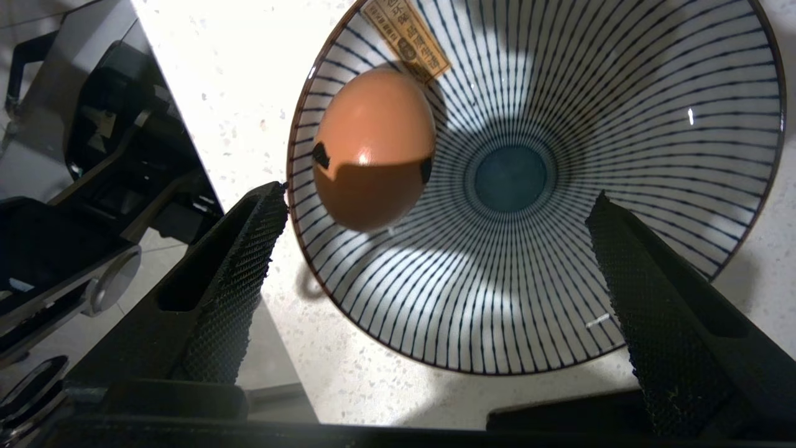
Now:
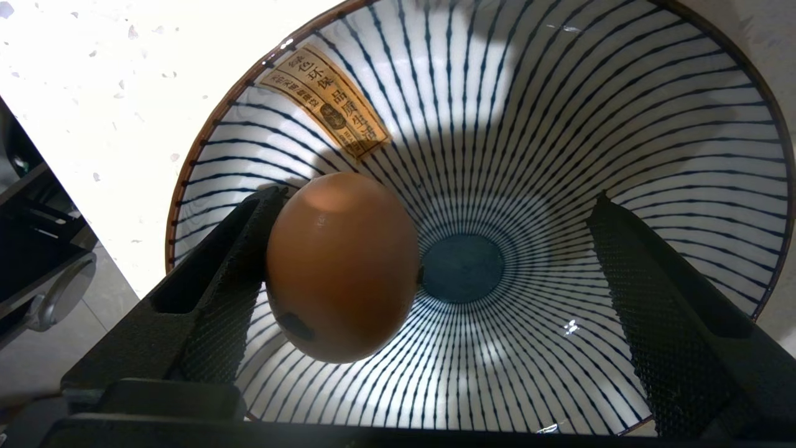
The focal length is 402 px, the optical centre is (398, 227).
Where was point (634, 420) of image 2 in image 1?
hidden
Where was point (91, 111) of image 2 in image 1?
[208, 40]
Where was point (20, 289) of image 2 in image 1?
[77, 272]
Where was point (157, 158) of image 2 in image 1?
[253, 80]
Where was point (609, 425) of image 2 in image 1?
hidden
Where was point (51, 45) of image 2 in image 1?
out of view
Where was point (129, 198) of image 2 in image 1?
[228, 115]
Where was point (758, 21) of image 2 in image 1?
out of view
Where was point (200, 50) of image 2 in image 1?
out of view
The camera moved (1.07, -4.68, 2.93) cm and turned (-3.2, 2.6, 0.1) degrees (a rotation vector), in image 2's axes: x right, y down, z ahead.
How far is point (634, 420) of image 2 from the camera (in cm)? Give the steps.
In image 1: hidden, so can't triangulate
Depth ≈ 15.0 cm
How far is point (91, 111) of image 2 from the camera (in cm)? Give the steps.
In image 1: (208, 40)
Lens distortion: small
Corrected for the turn = (208, 40) rotated by (3.2, -2.6, -0.1) degrees = (179, 7)
Parallax in y = 7 - 111 = -104 px
Pixels from centre = 7 - 227 = -220 px
Depth = (focal length * move down - pixels from centre * move ahead) / parallax = (402 * (-4.68) - (-220) * 2.93) / (-104) = (-1881.36 - (-644.6)) / (-104) = -1236.76 / (-104) = 11.9 cm
